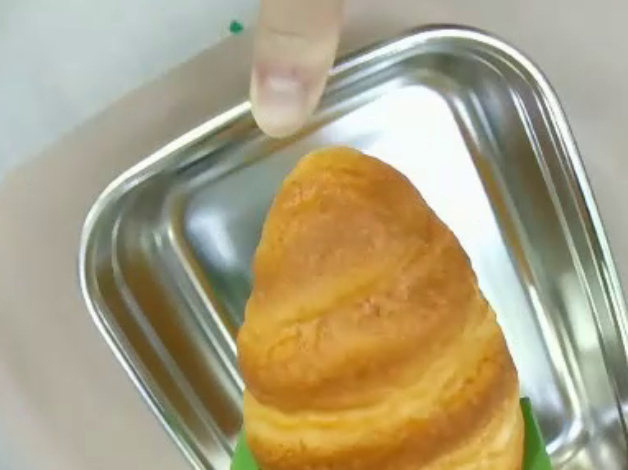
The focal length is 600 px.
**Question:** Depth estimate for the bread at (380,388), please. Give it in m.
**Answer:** 0.101

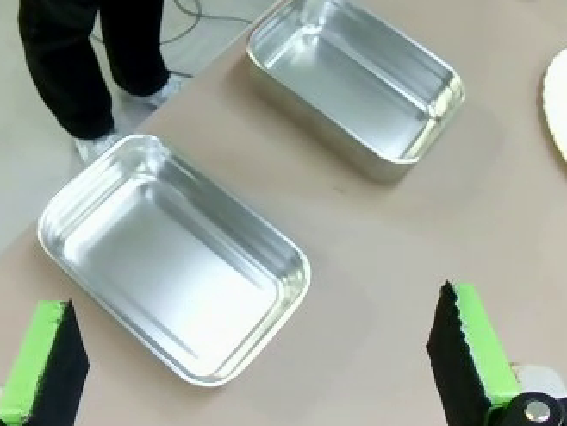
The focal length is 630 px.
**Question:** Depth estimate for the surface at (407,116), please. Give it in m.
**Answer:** 0.596

